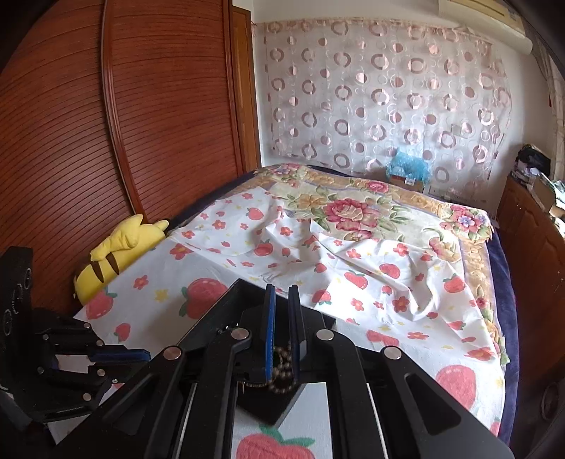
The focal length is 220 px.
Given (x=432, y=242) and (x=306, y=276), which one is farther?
(x=432, y=242)

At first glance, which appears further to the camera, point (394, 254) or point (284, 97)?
point (284, 97)

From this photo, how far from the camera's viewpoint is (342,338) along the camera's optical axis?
2.98 inches

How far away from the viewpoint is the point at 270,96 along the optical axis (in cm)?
182.4

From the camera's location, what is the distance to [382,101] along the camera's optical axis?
1381 millimetres

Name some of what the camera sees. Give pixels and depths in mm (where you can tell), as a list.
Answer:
- box [275, 409]
- wooden wardrobe [123, 141]: 620 mm

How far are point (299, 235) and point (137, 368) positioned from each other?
2.506 ft

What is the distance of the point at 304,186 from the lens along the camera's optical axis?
1196 millimetres

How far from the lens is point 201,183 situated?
107.4 cm

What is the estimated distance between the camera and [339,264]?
691 millimetres

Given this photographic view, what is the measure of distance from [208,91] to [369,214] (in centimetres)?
101.9

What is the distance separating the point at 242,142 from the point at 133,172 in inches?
27.86

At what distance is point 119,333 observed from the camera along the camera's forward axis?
0.806ft

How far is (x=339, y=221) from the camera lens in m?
0.93

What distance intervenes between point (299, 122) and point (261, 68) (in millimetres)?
709

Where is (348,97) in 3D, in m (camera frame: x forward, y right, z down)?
(1.502, 0.566, -1.195)

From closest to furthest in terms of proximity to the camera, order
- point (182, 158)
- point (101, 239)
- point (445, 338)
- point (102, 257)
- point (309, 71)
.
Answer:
point (445, 338), point (102, 257), point (101, 239), point (182, 158), point (309, 71)

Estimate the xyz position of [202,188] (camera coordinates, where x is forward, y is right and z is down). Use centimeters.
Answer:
(108.7, -42.2, -26.7)
